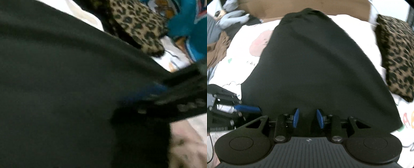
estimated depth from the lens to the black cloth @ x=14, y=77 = 20.5 centimeters
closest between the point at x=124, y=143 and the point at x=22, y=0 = the point at x=124, y=143
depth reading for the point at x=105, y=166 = 18.2 centimeters
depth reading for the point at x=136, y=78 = 31.6 centimeters
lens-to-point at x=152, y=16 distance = 47.8 centimeters
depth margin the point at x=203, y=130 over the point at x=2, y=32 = 6.9 centimeters
